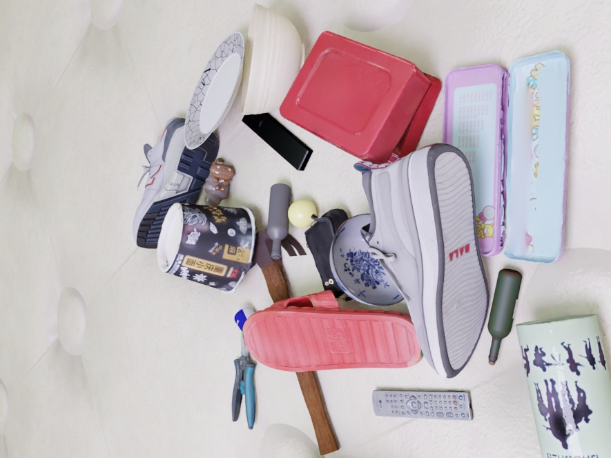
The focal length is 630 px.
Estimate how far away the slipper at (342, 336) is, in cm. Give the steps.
Edge pixels: (242, 334), (413, 327)
Actual size across the view ≈ 21.9 cm
Apparent size = √((413 - 242)² + (334 - 327)²) = 171 px
Distance from the camera = focal length · actual size / apparent size = 630 · 21.9 / 171 = 80.7 cm
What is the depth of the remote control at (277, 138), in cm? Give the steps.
Edge pixels: (244, 115), (304, 168)
Actual size across the view ≈ 11.9 cm
Apparent size = √((304 - 244)² + (168 - 115)²) = 80 px
Distance from the camera = focal length · actual size / apparent size = 630 · 11.9 / 80 = 93.7 cm
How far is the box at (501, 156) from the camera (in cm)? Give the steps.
Edge pixels: (519, 58), (519, 260)
Actual size across the view ≈ 21.6 cm
Apparent size = 260 - 58 = 202 px
Distance from the camera = focal length · actual size / apparent size = 630 · 21.6 / 202 = 67.4 cm
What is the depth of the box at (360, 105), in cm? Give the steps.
Edge pixels: (303, 65), (423, 131)
Actual size across the view ≈ 16.7 cm
Apparent size = √((423 - 303)² + (131 - 65)²) = 137 px
Distance from the camera = focal length · actual size / apparent size = 630 · 16.7 / 137 = 76.8 cm
